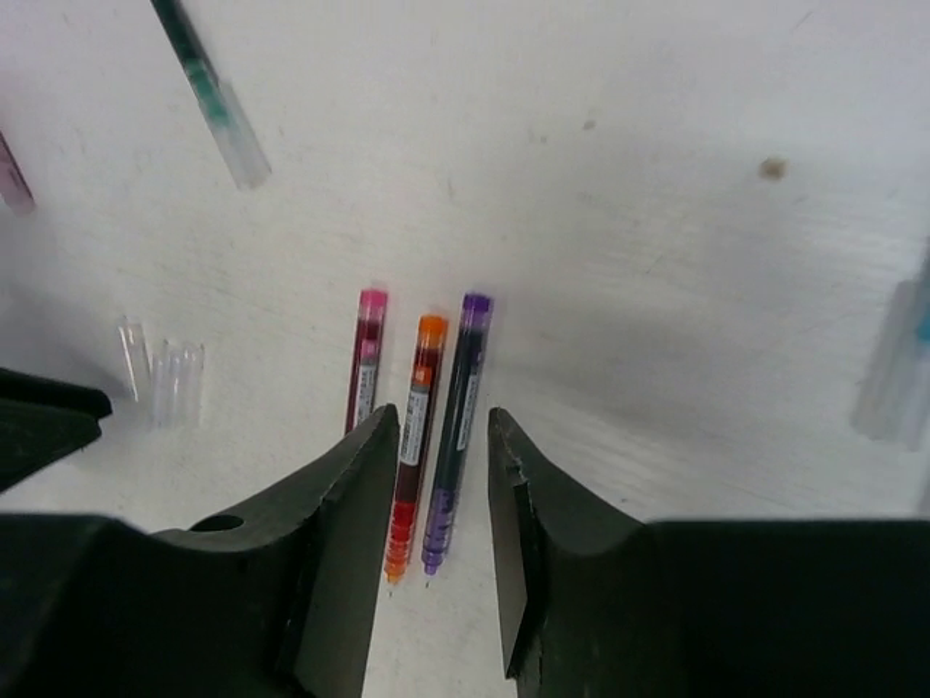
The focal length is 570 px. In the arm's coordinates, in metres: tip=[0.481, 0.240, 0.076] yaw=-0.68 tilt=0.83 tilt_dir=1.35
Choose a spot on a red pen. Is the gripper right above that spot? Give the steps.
Red pen: pixel (430, 335)
Where the gripper would land: (525, 378)
Error right in the picture ≈ -0.035 m
Error up in the picture ≈ 0.014 m
Picture right, in the arm's axes = (cos(yaw), sin(yaw)) = (cos(-0.68), sin(-0.68)) = (0.778, -0.629)
Picture up, in the arm's axes = (-sin(yaw), cos(yaw)) = (0.629, 0.778)
Move = error right × picture right + error up × picture up = -0.035 × (0.778, -0.629) + 0.014 × (0.629, 0.778) = (-0.018, 0.033) m
Goal = tip + move = (0.481, 0.240) + (-0.018, 0.033) = (0.463, 0.273) m
Distance to move = √((-0.018)² + 0.033²) = 0.038 m
Lined up (within 0.02 m)? 0.038 ≥ 0.02, so no
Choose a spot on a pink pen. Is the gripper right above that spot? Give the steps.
Pink pen: pixel (15, 189)
Where the gripper would land: (525, 378)
Error right in the picture ≈ -0.289 m
Error up in the picture ≈ 0.079 m
Picture right, in the arm's axes = (cos(yaw), sin(yaw)) = (cos(-0.68), sin(-0.68)) = (0.778, -0.629)
Picture up, in the arm's axes = (-sin(yaw), cos(yaw)) = (0.629, 0.778)
Move = error right × picture right + error up × picture up = -0.289 × (0.778, -0.629) + 0.079 × (0.629, 0.778) = (-0.175, 0.243) m
Goal = tip + move = (0.481, 0.240) + (-0.175, 0.243) = (0.306, 0.483) m
Distance to move = √((-0.175)² + 0.243²) = 0.299 m
Lined up (within 0.02 m)? 0.299 ≥ 0.02, so no
